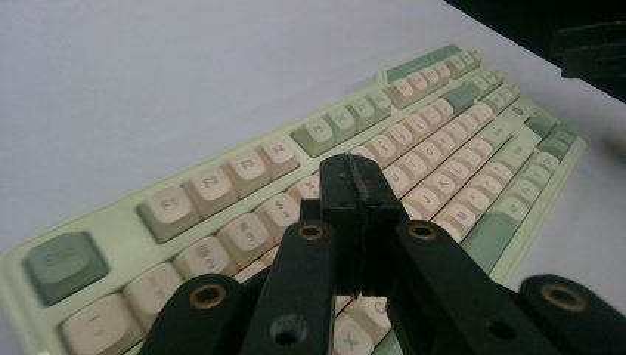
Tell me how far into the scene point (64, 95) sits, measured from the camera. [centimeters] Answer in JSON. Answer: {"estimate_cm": 19.8}
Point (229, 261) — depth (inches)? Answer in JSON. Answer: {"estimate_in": 4.8}
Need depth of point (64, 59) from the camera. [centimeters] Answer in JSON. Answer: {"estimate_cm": 21.7}
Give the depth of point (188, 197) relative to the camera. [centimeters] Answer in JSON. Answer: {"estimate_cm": 13.0}
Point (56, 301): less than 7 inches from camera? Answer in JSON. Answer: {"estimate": true}
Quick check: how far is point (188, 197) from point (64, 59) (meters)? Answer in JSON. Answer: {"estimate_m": 0.172}
